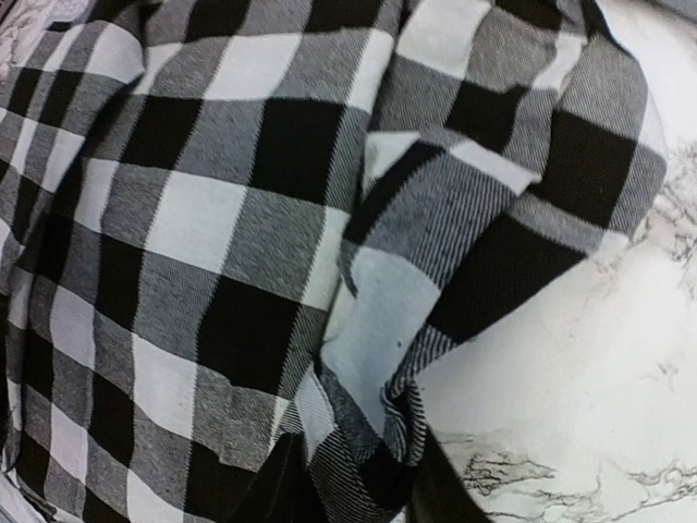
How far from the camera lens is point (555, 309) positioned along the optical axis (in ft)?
0.424

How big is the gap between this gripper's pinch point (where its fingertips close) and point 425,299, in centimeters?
4.7

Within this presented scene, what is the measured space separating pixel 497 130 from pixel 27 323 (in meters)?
0.282

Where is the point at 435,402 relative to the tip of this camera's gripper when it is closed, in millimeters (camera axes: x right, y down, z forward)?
(36, 4, 43)

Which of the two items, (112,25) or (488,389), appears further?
(112,25)

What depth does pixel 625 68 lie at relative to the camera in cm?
11.2

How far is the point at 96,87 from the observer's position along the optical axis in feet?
0.531

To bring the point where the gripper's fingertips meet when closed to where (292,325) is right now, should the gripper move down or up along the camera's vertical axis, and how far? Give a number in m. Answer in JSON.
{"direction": "up", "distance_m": 0.027}

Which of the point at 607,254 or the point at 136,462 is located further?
the point at 136,462

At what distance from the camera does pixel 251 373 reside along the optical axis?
0.455ft

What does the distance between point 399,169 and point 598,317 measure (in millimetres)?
100

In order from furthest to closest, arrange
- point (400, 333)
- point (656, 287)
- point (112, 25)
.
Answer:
1. point (112, 25)
2. point (656, 287)
3. point (400, 333)

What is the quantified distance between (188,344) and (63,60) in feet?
0.664

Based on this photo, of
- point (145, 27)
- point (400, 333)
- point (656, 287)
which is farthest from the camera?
point (145, 27)

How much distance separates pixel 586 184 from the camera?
116 mm

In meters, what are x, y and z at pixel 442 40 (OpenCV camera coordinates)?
(0.046, -0.096, 0.143)

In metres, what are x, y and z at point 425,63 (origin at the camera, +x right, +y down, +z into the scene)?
(0.038, -0.086, 0.148)

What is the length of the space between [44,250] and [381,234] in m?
0.215

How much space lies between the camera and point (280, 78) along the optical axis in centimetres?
15.2

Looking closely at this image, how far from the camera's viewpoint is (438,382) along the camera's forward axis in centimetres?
13.7

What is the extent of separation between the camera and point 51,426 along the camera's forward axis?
17.4cm

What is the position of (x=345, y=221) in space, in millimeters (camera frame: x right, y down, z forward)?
(2, -14, 138)

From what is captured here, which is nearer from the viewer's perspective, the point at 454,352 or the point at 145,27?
the point at 454,352

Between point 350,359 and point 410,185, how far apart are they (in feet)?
0.174

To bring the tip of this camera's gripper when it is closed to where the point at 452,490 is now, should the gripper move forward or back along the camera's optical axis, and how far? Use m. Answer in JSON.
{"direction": "back", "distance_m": 0.032}

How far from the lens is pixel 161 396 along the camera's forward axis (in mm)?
150

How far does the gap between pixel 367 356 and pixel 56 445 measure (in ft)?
0.728
